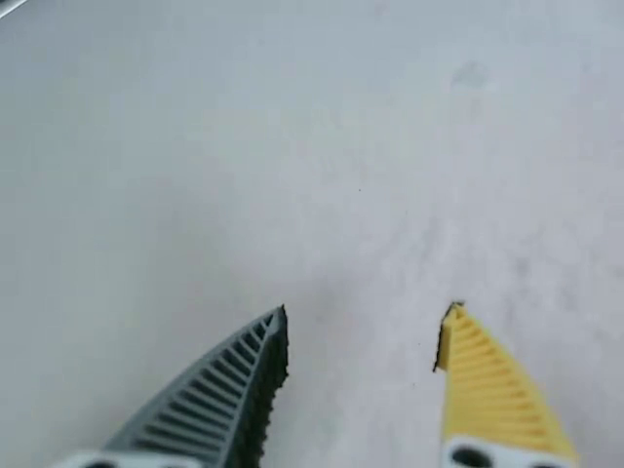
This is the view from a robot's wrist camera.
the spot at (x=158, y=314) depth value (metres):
0.204
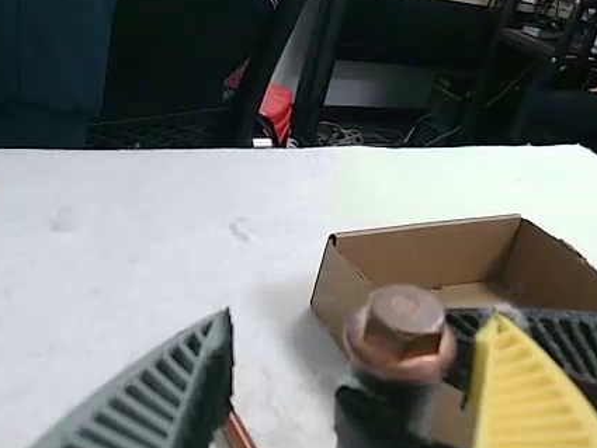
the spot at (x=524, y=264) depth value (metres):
0.401
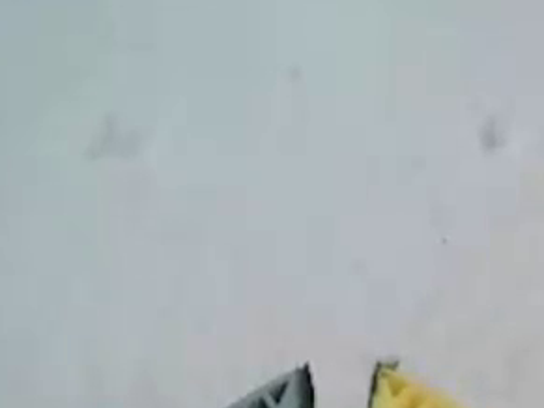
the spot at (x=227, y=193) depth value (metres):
0.266
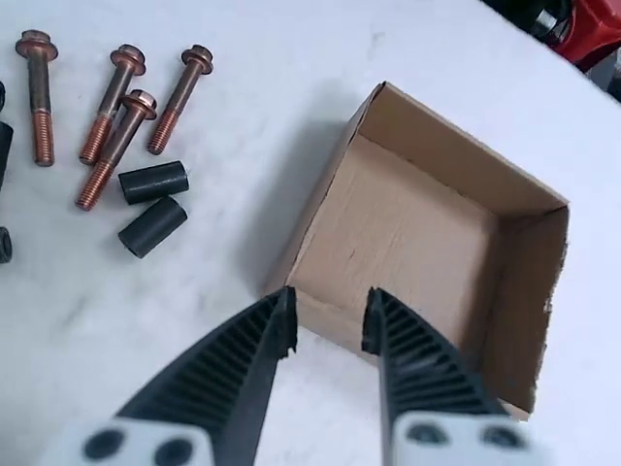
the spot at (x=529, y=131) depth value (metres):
0.373
